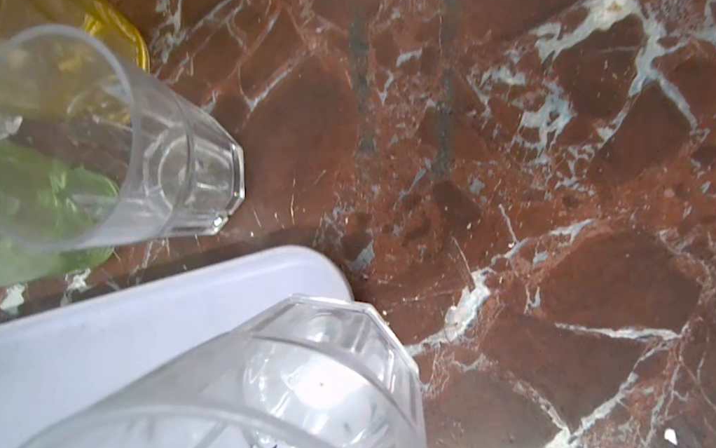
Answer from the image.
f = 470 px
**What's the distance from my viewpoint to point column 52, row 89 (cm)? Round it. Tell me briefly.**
Seen from the camera, point column 52, row 89 lies at a depth of 24 centimetres.

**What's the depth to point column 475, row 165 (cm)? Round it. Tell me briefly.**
Along the camera's viewing axis, point column 475, row 165 is 24 centimetres out.

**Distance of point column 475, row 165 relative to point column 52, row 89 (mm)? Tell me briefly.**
The 3D distance between point column 52, row 89 and point column 475, row 165 comes to 198 millimetres.

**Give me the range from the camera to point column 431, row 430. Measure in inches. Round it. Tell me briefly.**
The distance from the camera to point column 431, row 430 is 10 inches.

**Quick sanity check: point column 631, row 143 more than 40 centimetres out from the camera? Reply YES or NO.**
NO.

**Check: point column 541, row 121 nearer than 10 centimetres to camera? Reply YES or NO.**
NO.

